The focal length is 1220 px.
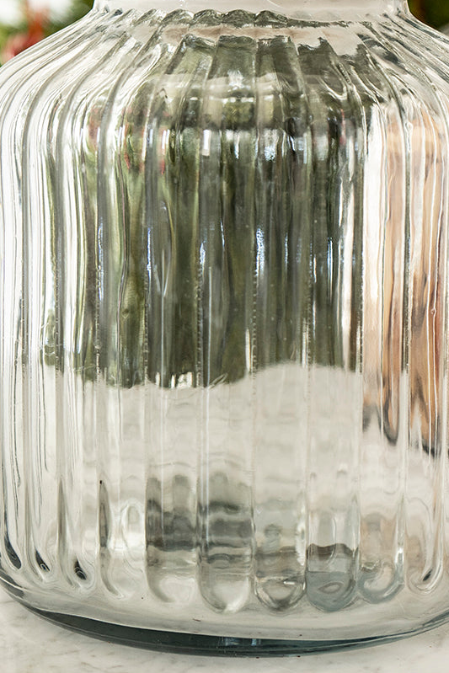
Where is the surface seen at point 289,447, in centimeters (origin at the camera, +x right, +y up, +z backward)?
(2, -4, -42)

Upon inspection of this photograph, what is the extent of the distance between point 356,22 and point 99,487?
0.19m

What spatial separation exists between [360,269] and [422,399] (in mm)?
56

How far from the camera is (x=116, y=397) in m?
0.43

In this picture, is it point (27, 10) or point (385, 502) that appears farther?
point (27, 10)

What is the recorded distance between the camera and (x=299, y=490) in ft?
1.38

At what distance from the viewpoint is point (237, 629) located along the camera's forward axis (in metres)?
0.41

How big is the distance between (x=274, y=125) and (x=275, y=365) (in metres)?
0.08

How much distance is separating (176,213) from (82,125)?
0.15ft

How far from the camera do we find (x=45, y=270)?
439mm

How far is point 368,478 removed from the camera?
428mm

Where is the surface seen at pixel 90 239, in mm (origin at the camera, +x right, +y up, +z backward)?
(-46, 34, -425)

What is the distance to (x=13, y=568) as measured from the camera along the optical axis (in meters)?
0.46

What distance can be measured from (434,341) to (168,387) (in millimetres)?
97

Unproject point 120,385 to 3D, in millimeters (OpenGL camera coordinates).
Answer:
(-36, -17, -427)

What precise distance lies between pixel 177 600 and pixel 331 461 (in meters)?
0.07

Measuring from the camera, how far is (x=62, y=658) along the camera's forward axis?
0.44m

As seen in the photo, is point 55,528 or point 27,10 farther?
point 27,10

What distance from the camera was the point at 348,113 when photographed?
16.0 inches

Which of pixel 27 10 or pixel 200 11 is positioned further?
pixel 27 10

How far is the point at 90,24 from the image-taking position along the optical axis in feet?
1.52
